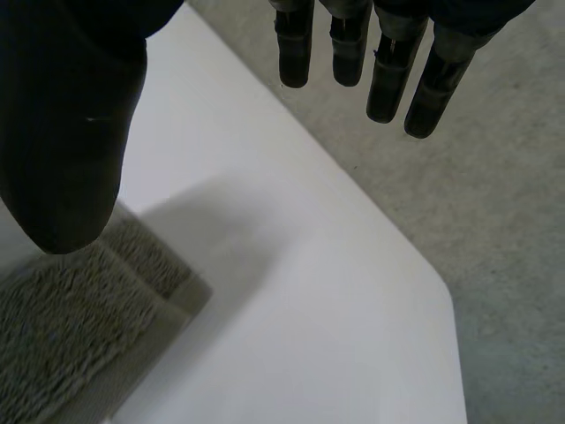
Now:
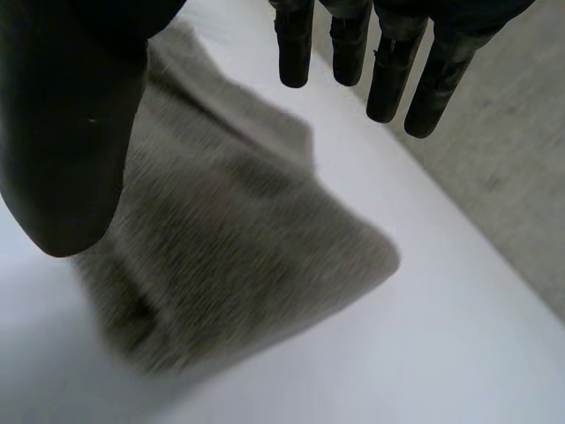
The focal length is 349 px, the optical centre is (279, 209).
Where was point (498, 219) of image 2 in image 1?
[307, 96]
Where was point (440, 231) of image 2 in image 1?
[220, 107]
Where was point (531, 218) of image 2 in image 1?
[337, 91]
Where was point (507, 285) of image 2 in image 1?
[309, 165]
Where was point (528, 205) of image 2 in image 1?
[332, 76]
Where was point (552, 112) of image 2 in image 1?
out of view
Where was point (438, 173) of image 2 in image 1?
[243, 48]
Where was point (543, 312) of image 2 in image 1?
[350, 189]
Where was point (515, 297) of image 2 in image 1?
[316, 176]
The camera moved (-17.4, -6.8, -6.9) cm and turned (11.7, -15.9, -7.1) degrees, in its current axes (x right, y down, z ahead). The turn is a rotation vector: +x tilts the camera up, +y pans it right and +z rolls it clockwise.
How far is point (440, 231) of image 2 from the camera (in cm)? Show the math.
Match in image 1: (220, 107)
Lens distortion: small
Without the rotation = (220, 107) rotated by (-11.7, 15.9, 7.1) degrees = (326, 181)
Shift in x = 326 − 440 = -114 px
Pixels from centre = 326 − 279 = 47 px
Depth = (focal length × move right − pixels from centre × move ahead) ÷ shift = (349 × (-17.4) − 47 × (-6.9)) ÷ (-114) = (-6072.6 − (-324.3)) ÷ (-114) = -5748.3 ÷ (-114) = 50.4 cm
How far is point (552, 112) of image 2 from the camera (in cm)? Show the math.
Match in image 1: out of view, so can't triangulate
Depth by eye ≈ 54.2 cm
